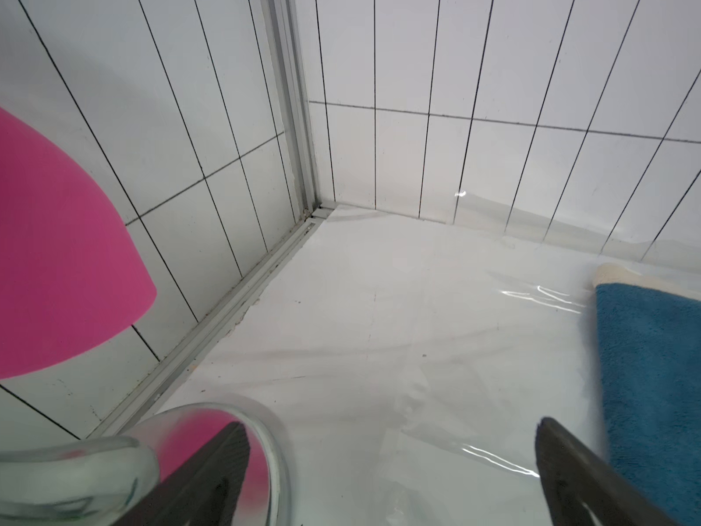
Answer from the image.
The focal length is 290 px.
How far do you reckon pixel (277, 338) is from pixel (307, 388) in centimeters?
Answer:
Approximately 6.1cm
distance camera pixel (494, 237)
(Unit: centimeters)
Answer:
Approximately 39.1cm
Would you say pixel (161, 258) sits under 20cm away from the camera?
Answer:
Nope
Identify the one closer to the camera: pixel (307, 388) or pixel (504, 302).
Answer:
Pixel (307, 388)
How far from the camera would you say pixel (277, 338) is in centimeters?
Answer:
Approximately 29.1cm
